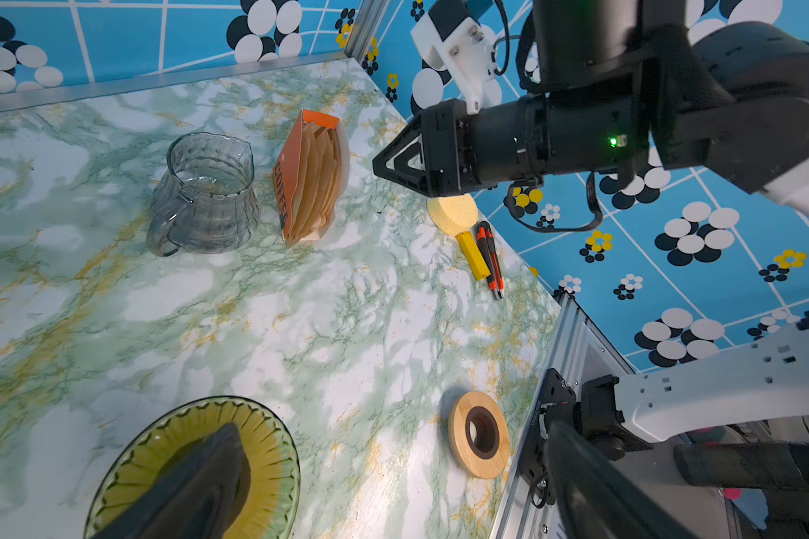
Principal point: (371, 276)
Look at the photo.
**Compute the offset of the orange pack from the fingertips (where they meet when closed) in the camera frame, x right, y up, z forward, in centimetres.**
-9.7, 13.7, 29.3

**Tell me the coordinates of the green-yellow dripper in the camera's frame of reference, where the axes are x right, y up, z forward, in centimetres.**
-8.0, -12.0, 19.5

